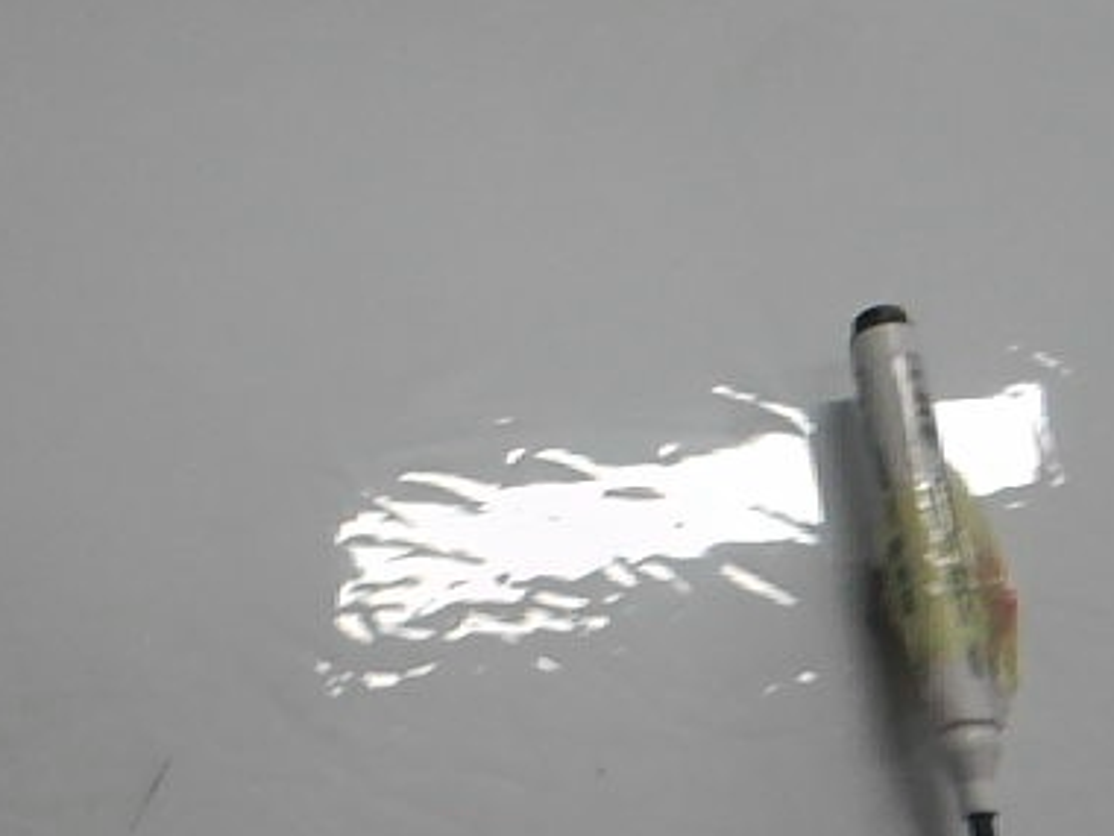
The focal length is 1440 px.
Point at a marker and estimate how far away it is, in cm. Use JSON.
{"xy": [951, 602], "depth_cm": 30.6}
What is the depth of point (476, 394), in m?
0.35
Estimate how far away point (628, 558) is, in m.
0.33
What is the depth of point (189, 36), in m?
0.38
